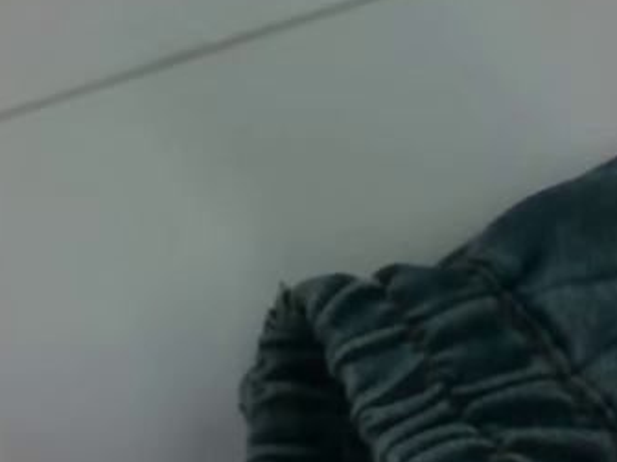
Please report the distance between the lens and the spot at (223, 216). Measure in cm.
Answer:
31.3 cm.
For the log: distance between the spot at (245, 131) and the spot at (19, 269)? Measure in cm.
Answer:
8.2 cm.
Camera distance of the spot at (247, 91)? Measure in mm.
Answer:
347 mm.
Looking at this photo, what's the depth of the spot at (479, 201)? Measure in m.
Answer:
0.328 m.
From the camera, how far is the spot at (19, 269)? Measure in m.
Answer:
0.294 m.
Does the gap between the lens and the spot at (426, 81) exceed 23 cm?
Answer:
Yes.
